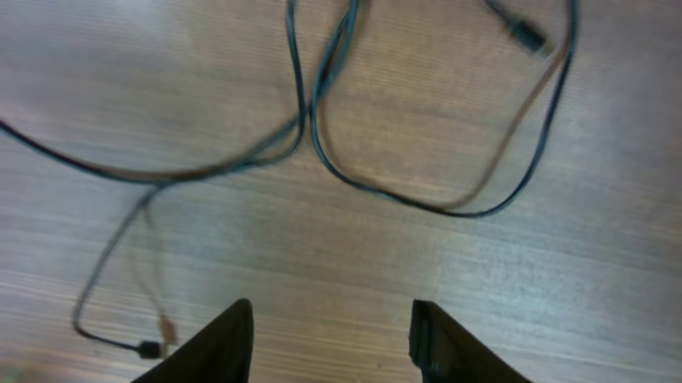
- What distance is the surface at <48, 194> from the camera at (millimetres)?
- about 238 millimetres
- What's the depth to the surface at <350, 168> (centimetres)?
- about 21.6 centimetres
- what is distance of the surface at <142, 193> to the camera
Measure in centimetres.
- about 23.3 centimetres
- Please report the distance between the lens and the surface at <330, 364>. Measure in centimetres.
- about 30.2 centimetres
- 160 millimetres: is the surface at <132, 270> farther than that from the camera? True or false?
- true
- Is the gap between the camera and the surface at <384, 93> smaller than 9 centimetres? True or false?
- false
